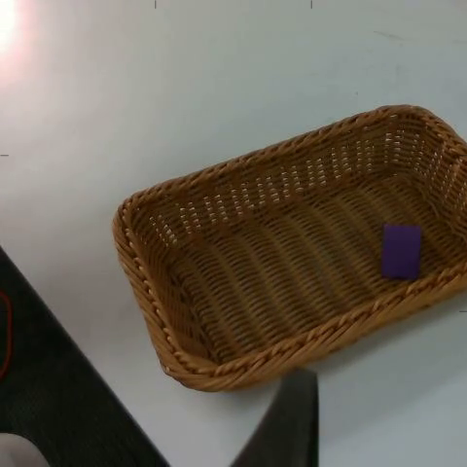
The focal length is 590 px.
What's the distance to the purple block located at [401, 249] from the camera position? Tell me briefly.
Approximately 46.9 centimetres.
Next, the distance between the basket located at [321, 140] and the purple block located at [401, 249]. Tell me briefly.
Roughly 12.6 centimetres.
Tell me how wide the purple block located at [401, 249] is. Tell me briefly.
Close to 2.9 centimetres.
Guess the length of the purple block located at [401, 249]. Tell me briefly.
around 4.2 centimetres
